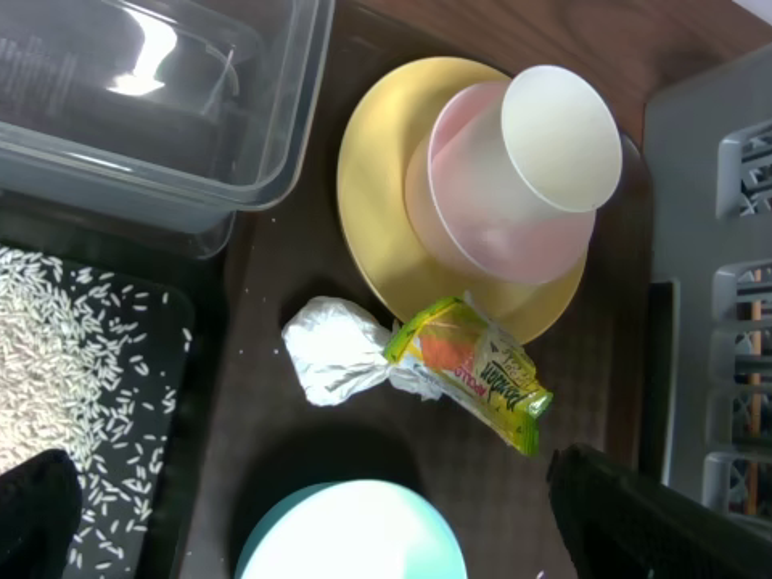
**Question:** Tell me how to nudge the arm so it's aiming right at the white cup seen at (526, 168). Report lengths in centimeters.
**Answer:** right: 10.4 centimetres, then up: 1.5 centimetres

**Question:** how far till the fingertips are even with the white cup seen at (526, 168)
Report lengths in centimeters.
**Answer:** 18.0 centimetres

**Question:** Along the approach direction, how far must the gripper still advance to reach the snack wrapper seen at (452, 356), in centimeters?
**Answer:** 16.7 centimetres

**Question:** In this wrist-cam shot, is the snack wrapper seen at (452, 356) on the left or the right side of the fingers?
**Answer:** right

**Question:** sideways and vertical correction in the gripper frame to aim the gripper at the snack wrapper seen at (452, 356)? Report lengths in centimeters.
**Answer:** right: 7.7 centimetres, then down: 8.3 centimetres

